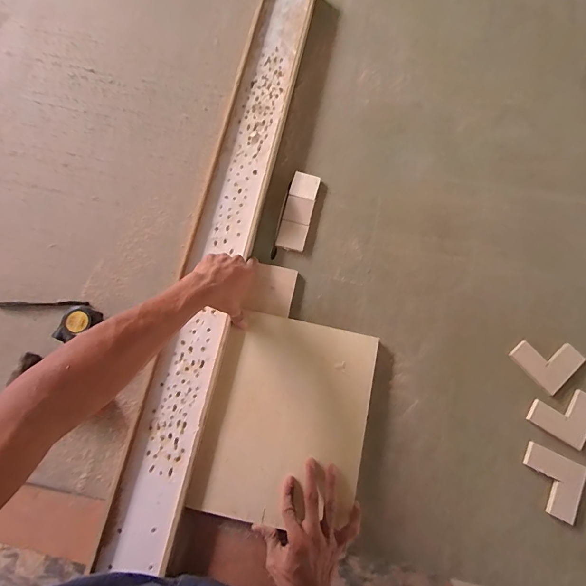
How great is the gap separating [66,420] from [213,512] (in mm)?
304

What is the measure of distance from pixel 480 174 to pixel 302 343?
47.7cm

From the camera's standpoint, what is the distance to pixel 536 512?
569 mm

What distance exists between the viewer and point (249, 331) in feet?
2.037

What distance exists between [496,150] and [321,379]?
0.559 meters

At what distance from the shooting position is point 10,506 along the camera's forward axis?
0.541m

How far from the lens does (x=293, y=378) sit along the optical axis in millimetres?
610

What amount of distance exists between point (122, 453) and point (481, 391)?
0.579 metres

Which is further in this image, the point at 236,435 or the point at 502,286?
the point at 502,286

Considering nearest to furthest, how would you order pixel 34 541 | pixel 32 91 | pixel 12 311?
pixel 34 541, pixel 12 311, pixel 32 91

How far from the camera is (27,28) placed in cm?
76.2

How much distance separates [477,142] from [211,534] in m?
0.841

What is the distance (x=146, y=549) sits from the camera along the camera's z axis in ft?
1.742

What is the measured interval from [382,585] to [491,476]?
35.45 inches

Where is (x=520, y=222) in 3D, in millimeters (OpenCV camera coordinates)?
(424, -132, 686)

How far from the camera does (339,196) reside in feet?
2.308

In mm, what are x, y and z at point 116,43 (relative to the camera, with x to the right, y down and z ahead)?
(-372, -524, 774)

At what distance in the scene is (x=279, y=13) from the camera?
77.1 centimetres

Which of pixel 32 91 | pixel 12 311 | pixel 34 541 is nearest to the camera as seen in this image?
pixel 34 541

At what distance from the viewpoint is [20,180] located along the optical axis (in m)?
0.684

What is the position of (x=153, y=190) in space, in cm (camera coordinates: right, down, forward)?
(-26.3, -19.3, 69.6)

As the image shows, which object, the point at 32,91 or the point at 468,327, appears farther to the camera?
the point at 32,91

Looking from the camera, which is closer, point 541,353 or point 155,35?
point 541,353
